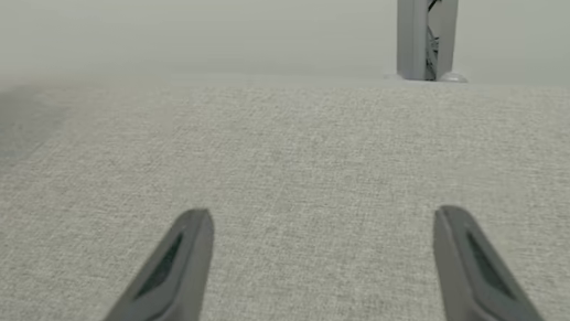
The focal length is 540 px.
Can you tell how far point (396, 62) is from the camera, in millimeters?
655 mm
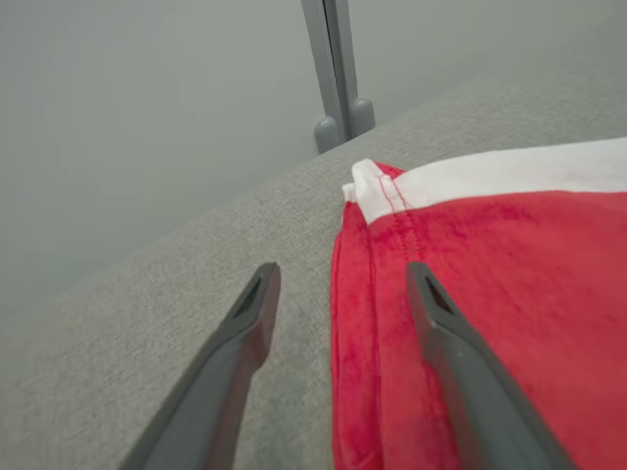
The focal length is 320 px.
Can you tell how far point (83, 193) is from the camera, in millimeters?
392 mm
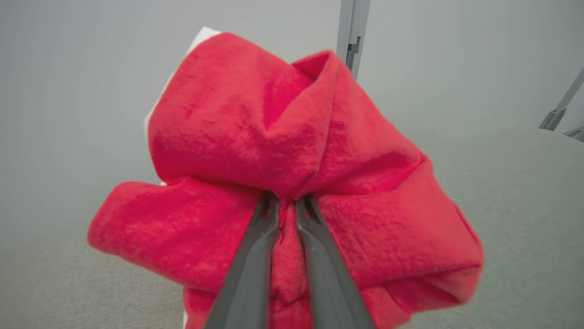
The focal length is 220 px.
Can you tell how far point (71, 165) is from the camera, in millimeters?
438 mm
